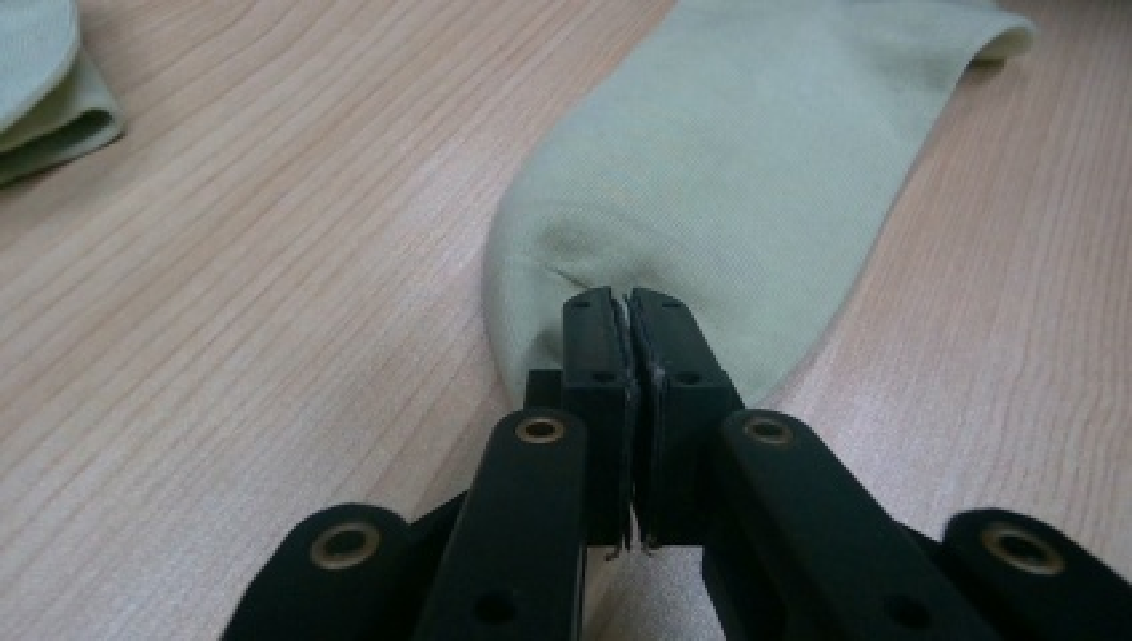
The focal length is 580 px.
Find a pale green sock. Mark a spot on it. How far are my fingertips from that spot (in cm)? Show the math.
Where the fingertips would meet: at (618, 354), depth ≈ 11.2 cm
Pale green sock: at (706, 190), depth ≈ 11.9 cm
Forward = object depth - fingertip depth = 11.9 - 11.2 = 0.7 cm
Right of the fingertips ≈ 1.9 cm
Down from the fingertips ≈ -3.3 cm
Total distance = sqrt(forward^2 + right^2 + down^2) = sqrt(0.7^2 + 1.9^2 + (-3.3)^2) = 3.9 cm
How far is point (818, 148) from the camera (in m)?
0.134
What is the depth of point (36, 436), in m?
0.101
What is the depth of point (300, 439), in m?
0.104
